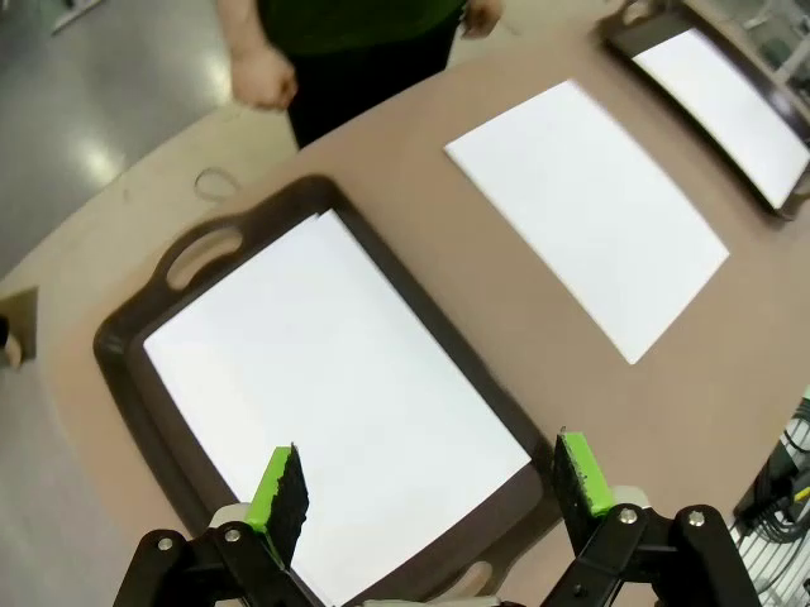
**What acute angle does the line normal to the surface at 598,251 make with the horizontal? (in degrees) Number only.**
90

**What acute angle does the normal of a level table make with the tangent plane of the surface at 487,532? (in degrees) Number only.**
89

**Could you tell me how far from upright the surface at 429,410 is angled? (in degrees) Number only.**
90

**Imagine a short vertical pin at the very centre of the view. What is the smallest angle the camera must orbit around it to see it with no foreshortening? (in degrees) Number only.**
73

